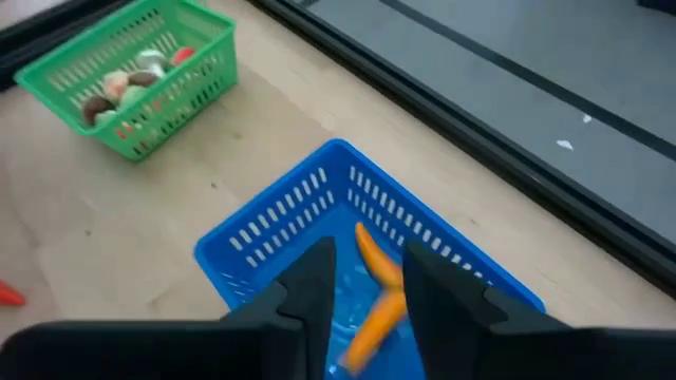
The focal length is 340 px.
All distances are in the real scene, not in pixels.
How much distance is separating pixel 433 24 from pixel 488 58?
335mm

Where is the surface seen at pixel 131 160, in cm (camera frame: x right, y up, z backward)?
(-18.0, 2.6, -29.6)

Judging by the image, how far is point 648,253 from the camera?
0.684 feet

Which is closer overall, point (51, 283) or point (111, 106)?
point (51, 283)

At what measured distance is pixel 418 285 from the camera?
89mm

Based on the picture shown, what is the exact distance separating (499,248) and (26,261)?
345 millimetres

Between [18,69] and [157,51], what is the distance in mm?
149

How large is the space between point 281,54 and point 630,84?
5.302ft

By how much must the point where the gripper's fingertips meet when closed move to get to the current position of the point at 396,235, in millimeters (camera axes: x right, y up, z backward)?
(28, -11, -119)

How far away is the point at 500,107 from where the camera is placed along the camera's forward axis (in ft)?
4.405

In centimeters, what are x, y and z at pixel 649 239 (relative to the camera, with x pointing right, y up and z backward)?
(19.5, -3.0, -21.3)

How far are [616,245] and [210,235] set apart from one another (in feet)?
0.838

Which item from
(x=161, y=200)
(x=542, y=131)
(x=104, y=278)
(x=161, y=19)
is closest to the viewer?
(x=104, y=278)

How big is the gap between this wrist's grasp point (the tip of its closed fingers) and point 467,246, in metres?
0.091

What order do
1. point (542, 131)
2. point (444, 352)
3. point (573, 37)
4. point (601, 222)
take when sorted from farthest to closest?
point (573, 37) → point (542, 131) → point (601, 222) → point (444, 352)

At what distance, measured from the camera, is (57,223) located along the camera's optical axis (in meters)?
0.270

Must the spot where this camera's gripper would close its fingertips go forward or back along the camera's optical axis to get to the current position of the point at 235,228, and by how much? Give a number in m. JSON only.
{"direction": "forward", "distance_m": 0.089}

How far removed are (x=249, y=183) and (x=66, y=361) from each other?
24.6cm

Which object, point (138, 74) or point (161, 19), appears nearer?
point (138, 74)

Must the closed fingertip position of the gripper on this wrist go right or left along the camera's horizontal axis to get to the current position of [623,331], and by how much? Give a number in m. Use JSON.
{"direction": "right", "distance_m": 0.020}

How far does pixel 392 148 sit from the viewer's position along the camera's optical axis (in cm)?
28.5

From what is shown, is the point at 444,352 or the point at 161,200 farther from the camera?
the point at 161,200

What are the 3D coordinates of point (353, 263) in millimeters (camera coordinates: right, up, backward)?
(10, -49, -235)

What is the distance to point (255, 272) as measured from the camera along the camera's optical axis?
23.2 centimetres

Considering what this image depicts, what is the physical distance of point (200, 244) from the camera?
0.190 meters

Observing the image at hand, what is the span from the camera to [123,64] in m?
0.332

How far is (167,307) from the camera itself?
23.0cm
